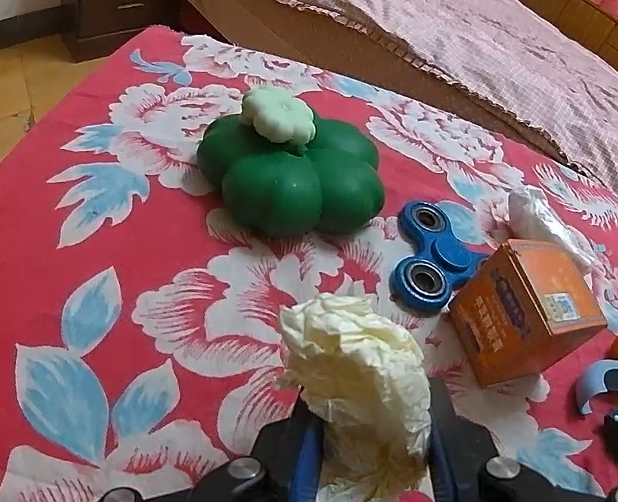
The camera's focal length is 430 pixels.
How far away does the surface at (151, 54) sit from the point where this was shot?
28.4 centimetres.
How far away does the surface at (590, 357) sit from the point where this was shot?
19.4 centimetres.
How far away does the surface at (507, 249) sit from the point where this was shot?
15.2 centimetres.
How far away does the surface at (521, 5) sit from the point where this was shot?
172.4 centimetres.
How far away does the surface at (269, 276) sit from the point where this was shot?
17.8 centimetres.
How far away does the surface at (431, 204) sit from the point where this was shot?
23.1 centimetres.
